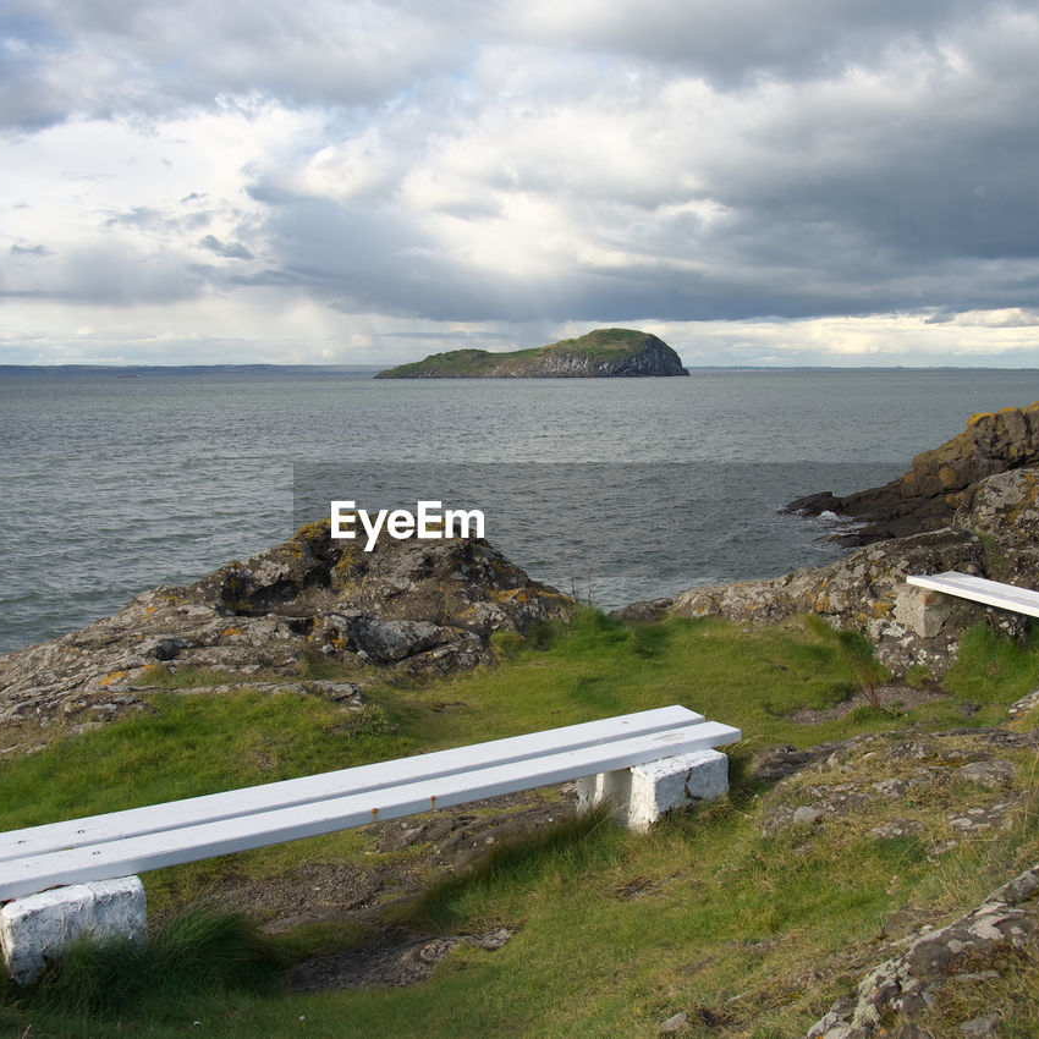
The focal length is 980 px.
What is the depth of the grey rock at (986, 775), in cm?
557.4
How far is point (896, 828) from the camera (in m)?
5.09
